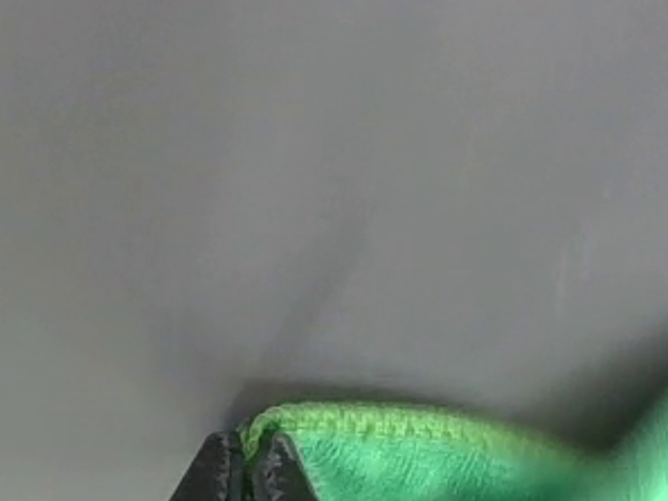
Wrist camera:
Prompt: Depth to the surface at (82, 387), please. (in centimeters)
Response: ~14.1cm.

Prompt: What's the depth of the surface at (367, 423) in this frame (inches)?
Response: ~6.0in.

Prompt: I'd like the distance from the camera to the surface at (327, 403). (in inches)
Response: ~6.1in.

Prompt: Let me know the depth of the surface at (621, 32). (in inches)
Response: ~5.9in.

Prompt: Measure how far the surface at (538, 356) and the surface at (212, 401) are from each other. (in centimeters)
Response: ~6.0cm.

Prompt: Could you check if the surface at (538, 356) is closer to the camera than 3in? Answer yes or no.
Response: No.

